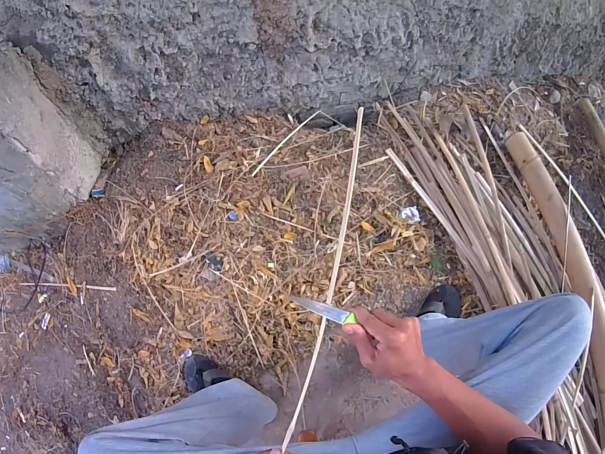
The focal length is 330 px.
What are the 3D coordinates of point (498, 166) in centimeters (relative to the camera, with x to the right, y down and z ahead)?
(61.4, -18.5, 90.0)

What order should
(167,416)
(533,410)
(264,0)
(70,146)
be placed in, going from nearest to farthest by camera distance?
(533,410)
(167,416)
(264,0)
(70,146)

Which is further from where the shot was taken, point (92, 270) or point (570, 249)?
point (92, 270)

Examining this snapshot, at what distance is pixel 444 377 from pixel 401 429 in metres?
0.11

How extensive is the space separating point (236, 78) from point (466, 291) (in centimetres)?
86.2

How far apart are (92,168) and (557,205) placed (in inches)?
56.20

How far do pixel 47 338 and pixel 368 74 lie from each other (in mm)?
1349

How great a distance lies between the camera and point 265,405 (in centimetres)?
68.0

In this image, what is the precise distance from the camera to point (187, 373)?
0.78 m

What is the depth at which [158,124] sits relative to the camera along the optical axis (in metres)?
0.93

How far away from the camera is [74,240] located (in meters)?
0.88

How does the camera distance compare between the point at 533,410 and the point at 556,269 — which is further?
the point at 556,269

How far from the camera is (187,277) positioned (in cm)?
85.7

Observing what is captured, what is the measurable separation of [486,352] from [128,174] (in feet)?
3.35

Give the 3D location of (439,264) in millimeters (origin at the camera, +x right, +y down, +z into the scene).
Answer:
(367, 102, 837)

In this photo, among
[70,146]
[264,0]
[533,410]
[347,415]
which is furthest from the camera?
[70,146]

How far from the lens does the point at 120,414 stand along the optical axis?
0.74 m

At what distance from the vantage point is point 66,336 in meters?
0.79

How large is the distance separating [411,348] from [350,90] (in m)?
0.84

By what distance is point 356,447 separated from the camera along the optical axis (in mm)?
412

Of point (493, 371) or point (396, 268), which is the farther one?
point (396, 268)

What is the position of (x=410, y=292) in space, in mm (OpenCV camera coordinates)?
(284, 172, 837)

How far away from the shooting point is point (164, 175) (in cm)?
92.7
